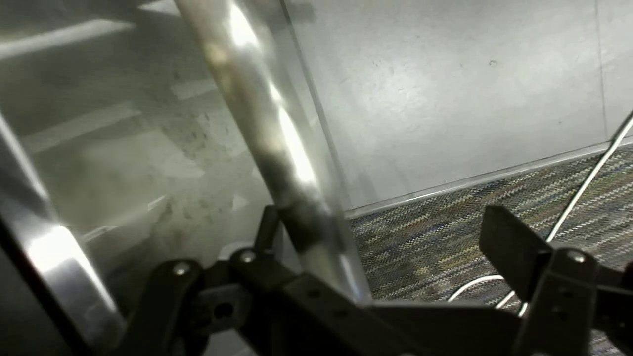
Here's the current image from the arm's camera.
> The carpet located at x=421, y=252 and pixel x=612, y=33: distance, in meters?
0.680m
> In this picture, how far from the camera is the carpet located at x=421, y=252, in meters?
1.029m
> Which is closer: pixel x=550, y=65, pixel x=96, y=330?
Pixel x=96, y=330
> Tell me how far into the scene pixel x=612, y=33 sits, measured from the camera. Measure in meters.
0.804m
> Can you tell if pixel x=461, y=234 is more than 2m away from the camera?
No
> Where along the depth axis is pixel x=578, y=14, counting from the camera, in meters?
0.792m
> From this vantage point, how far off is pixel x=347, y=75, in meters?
0.860m
